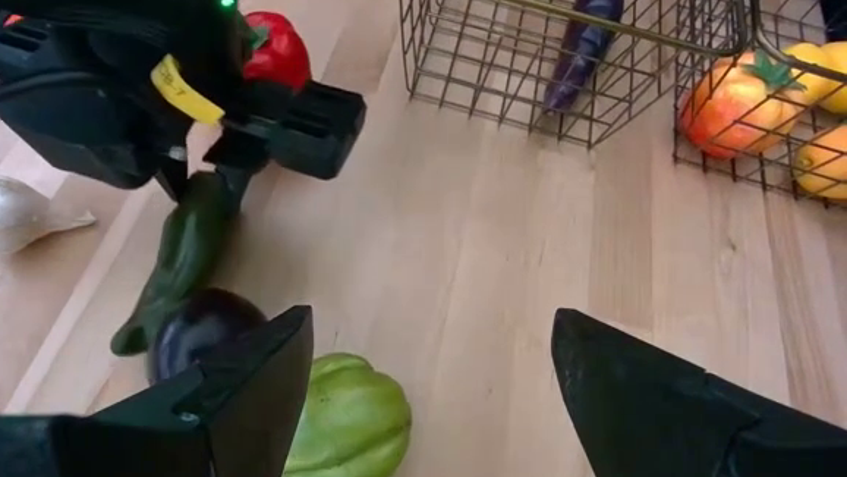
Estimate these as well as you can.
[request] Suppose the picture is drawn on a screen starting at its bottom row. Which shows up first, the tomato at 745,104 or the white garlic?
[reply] The white garlic
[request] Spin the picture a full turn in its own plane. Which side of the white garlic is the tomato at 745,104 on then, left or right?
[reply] Right
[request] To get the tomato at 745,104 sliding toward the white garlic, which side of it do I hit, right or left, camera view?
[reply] Right
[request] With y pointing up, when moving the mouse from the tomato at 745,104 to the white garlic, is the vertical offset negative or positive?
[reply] Negative
